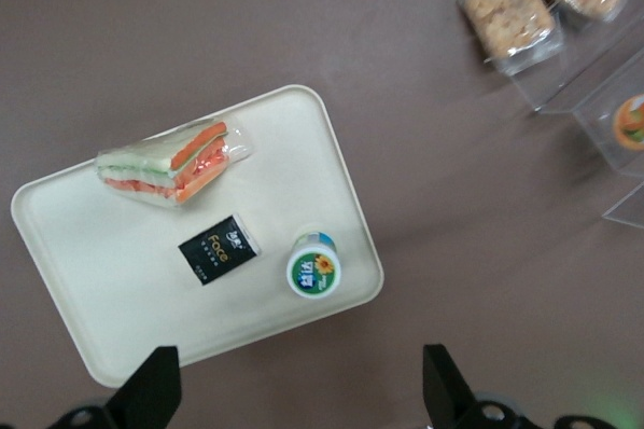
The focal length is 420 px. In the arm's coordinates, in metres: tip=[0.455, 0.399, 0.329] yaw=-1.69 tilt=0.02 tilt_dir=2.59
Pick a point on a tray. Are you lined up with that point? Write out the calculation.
Tray: at (111, 293)
Spot straight below the gripper: (326, 210)
Error right in the image: about -0.264 m
Error up in the image: about -0.095 m
Image right, in the arm's axes = (cos(yaw), sin(yaw)) = (cos(-1.69), sin(-1.69)) = (-0.119, -0.993)
Image up, in the arm's axes = (-sin(yaw), cos(yaw)) = (0.993, -0.119)
Move = error right * image right + error up * image up = -0.264 * (-0.119, -0.993) + (-0.095) * (0.993, -0.119) = (-0.063, 0.273) m
New position = tip + move = (0.455, 0.399) + (-0.063, 0.273) = (0.392, 0.672) m
Distance to move = sqrt((-0.063)^2 + 0.273^2) = 0.280 m
Lined up (within 0.02 m)? 0.280 >= 0.02, so no
